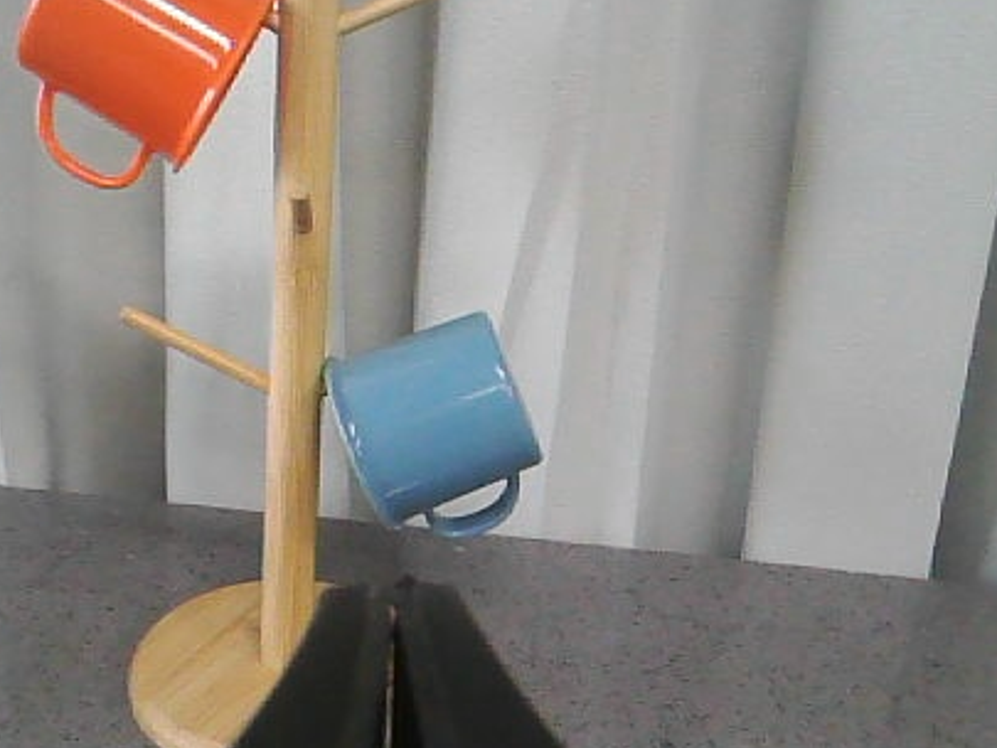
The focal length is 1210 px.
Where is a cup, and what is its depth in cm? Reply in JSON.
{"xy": [139, 28], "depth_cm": 41.3}
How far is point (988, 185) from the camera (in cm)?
55.3
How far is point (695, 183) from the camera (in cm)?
59.1
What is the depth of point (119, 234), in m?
0.656
